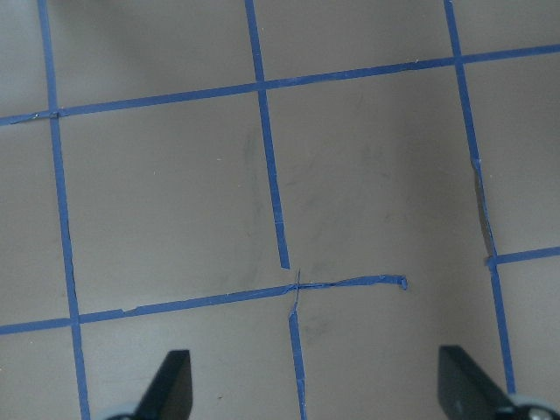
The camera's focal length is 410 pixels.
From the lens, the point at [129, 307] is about 457 millimetres away.
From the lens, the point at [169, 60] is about 469 millimetres away.
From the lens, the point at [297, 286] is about 461 millimetres away.
